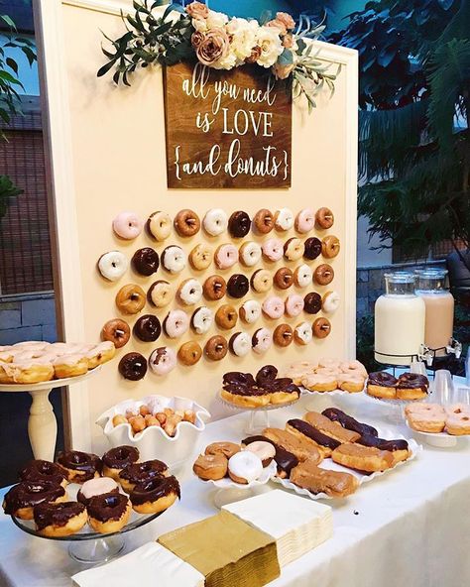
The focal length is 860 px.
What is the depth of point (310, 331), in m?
2.450
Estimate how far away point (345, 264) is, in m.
2.554
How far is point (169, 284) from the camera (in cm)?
210.0
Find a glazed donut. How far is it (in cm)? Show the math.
Pixel: (59, 519)
Opposite edges: (35, 521), (87, 516)
Size in the image = √((87 − 35)² + (521 − 516)²) = 52 px
Real size ≈ 9.1 cm
Depth = focal length × real size / size in the image = 860 × 9.1 / 52 = 150.5 cm
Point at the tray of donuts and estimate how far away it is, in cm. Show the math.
Pixel: (90, 494)
Opposite edges: (3, 504), (177, 484)
Size in the image = √((177 − 3)² + (504 − 484)²) = 175 px
Real size ≈ 31.7 cm
Depth = focal length × real size / size in the image = 860 × 31.7 / 175 = 155.8 cm
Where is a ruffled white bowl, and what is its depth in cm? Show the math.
Pixel: (157, 434)
Opposite edges: (96, 422), (201, 431)
Size in the image = √((201 − 96)² + (431 − 422)²) = 105 px
Real size ≈ 22.3 cm
Depth = focal length × real size / size in the image = 860 × 22.3 / 105 = 182.6 cm
